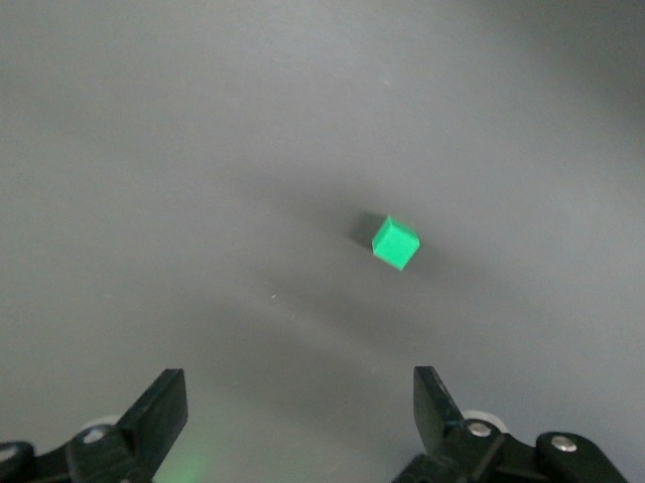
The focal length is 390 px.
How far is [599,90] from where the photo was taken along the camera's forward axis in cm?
37.2

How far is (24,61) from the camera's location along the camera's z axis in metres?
0.393

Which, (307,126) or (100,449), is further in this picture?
(307,126)

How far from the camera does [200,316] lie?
48.5 cm

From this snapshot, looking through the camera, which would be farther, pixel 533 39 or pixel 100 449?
pixel 533 39

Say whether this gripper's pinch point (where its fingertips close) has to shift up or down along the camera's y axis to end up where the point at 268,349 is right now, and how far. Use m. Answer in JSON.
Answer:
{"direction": "down", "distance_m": 0.070}

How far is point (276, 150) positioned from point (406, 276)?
202 millimetres

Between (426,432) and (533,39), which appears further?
(533,39)

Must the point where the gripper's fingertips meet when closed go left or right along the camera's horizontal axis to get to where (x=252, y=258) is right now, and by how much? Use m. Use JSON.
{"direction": "left", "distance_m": 0.075}

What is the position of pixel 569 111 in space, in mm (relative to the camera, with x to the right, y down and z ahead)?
(240, -132, 380)

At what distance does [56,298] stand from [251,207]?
0.285m

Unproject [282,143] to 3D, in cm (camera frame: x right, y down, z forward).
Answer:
(-4.5, -10.7, 40.8)

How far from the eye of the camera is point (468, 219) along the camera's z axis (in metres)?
0.423

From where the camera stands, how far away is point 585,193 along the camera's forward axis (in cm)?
40.6

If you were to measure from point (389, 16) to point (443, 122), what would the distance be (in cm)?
11.1

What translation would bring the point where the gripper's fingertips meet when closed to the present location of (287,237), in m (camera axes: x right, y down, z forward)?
(-0.033, -0.071, 0.279)

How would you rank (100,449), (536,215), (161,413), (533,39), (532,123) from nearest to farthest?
(100,449) → (161,413) → (533,39) → (532,123) → (536,215)

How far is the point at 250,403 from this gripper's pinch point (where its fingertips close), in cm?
40.3

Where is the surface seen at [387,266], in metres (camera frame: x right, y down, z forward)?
(0.071, 0.023, 0.448)

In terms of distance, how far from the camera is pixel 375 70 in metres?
0.379

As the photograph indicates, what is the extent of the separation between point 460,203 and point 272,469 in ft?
1.509

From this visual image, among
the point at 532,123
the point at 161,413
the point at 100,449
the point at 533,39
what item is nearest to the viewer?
the point at 100,449

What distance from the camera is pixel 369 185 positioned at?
418 mm

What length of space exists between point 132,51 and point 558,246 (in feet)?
1.609

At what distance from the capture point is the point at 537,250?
43.0 centimetres

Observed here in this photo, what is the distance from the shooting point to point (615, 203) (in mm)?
408

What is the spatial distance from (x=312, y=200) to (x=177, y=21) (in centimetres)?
21.8
